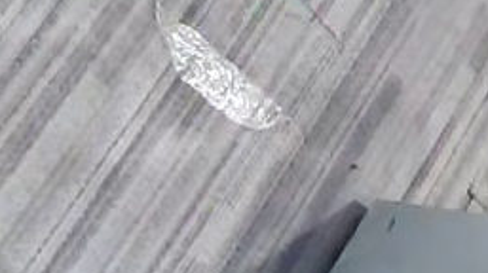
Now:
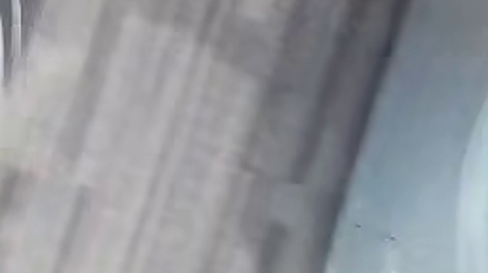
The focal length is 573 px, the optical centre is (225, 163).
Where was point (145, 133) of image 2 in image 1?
out of view
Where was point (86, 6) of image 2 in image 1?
[67, 221]
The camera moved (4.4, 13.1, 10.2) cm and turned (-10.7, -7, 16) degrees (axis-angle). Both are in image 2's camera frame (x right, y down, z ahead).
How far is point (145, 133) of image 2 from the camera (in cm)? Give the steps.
Same point in image 1: out of view, so can't triangulate
Depth ~ 58.2 cm
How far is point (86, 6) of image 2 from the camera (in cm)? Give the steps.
Same point in image 1: (67, 221)
Lens distortion: small
Corrected for the turn = (67, 221) rotated by (10.7, 7, -16) degrees = (147, 145)
Parallax in y = 145 - 6 = 139 px
Pixels from centre = 145 - 163 = -18 px
Depth = (focal length * move down - pixels from centre * move ahead) / parallax = (573 * 13.1 - (-18) * 10.2) / 139 = (7506.3 - (-183.6)) / 139 = 7689.9 / 139 = 55.3 cm
